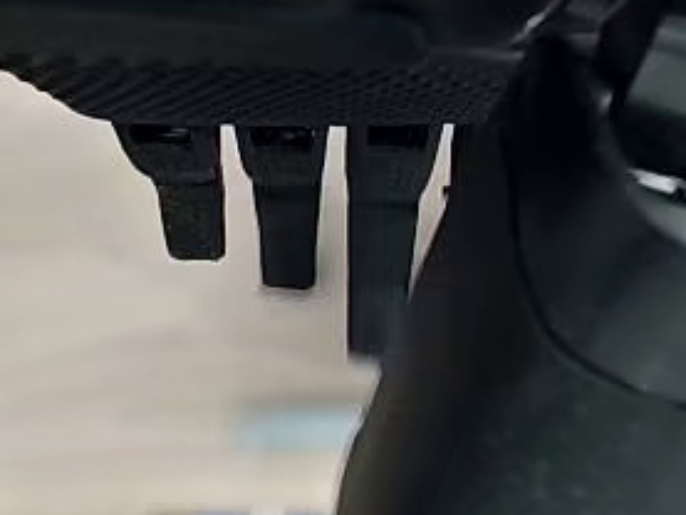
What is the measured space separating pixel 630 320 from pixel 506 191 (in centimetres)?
1.4

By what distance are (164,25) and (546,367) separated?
3.9 cm

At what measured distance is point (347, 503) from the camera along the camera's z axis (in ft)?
0.259

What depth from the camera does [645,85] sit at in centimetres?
5.4

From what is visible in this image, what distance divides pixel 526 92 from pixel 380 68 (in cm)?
1.3

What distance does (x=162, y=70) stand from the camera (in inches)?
2.93

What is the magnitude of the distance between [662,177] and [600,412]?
19 mm

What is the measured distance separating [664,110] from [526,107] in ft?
0.033

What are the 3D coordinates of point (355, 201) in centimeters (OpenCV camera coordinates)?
(0.2, -1.1, 14.8)

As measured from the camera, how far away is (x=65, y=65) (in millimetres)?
73

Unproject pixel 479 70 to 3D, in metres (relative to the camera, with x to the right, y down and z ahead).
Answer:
(0.013, -0.018, 0.070)

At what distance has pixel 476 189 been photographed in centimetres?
6.3

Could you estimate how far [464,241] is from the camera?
6.3 cm

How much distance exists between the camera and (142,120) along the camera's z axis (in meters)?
0.089

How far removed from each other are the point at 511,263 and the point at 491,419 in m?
0.013

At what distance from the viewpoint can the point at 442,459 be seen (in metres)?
0.066

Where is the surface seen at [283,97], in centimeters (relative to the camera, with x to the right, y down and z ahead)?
(-0.6, -1.7, 8.1)

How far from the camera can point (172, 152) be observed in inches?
4.84
